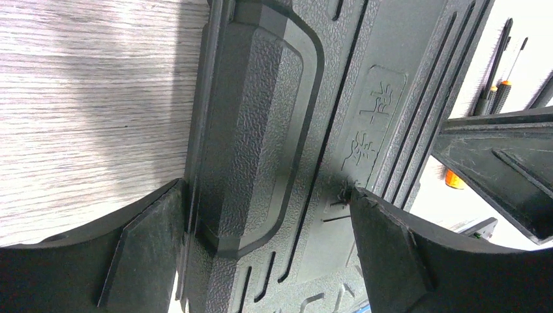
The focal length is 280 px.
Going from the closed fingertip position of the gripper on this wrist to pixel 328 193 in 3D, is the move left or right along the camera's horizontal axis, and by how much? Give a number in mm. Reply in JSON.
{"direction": "right", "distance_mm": 29}

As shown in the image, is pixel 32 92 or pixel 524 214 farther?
pixel 524 214

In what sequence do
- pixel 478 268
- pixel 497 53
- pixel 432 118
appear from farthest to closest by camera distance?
pixel 497 53
pixel 432 118
pixel 478 268

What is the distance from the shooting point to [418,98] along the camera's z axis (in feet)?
0.48

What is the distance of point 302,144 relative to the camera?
11.6 centimetres

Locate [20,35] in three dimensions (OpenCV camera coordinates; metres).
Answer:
(-0.098, -0.047, 0.107)

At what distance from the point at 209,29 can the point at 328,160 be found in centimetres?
7.4

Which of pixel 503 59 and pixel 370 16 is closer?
pixel 370 16

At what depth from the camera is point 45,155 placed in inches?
4.93

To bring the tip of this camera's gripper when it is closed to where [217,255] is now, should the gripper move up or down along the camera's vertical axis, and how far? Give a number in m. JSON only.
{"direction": "down", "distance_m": 0.023}

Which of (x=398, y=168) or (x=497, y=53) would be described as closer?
(x=398, y=168)

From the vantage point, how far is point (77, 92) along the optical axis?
0.12 meters

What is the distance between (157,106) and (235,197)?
0.07 meters

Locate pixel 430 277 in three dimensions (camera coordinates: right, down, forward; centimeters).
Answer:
(4.0, 3.1, 7.2)

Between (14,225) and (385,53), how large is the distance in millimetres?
185

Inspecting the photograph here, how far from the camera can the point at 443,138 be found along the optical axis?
0.17 m

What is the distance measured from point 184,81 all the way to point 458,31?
143 millimetres

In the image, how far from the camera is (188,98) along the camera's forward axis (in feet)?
0.49

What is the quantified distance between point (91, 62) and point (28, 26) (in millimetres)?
22

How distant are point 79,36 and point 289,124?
9.5cm

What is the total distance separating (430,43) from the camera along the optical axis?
0.13 meters

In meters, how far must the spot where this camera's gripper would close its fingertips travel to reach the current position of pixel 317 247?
0.04

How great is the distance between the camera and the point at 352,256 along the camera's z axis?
6.84 inches

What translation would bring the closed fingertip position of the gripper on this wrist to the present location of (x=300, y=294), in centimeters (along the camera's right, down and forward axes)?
(1.7, 6.0, 1.0)

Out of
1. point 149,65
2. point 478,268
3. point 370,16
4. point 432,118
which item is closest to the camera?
point 478,268

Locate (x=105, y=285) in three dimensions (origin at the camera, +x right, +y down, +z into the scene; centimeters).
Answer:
(-4.5, 3.4, 7.3)

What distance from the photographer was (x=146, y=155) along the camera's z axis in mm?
149
